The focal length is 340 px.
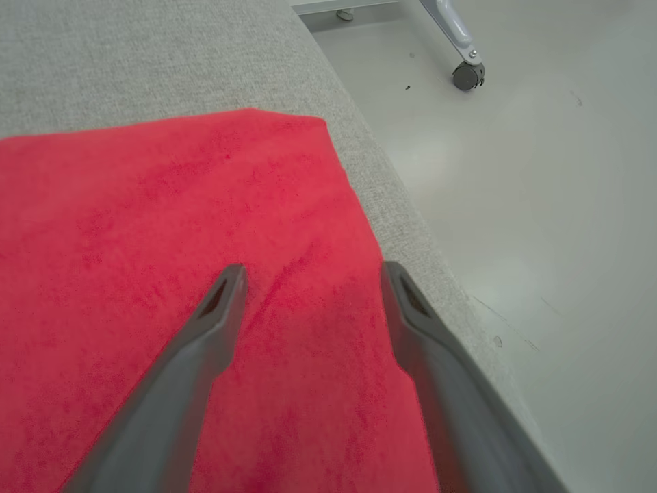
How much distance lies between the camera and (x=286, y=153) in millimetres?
138

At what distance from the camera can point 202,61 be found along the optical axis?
141mm

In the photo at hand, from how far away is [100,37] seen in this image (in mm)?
129

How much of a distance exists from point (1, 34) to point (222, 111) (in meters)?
0.09

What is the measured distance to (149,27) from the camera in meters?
0.14

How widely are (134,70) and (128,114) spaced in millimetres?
22

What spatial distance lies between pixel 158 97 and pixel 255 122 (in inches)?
1.54

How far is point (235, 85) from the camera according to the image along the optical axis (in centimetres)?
14.2

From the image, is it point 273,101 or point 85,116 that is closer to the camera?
point 85,116

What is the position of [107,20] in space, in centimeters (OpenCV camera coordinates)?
(-9.5, -9.7, 13.4)

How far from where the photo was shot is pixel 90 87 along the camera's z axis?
0.12m

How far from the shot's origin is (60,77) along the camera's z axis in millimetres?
117

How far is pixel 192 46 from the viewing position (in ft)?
0.47

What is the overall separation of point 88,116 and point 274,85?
7.7 cm

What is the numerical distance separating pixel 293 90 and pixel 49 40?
0.10 meters

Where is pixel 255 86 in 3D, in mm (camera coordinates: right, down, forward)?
(-32, -70, 146)

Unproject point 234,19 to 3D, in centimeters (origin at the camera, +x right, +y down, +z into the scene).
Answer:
(-4.5, -11.0, 15.7)

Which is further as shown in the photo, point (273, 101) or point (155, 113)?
point (273, 101)

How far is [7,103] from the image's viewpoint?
108 mm

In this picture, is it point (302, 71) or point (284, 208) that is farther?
point (302, 71)

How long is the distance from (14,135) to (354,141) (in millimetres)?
131
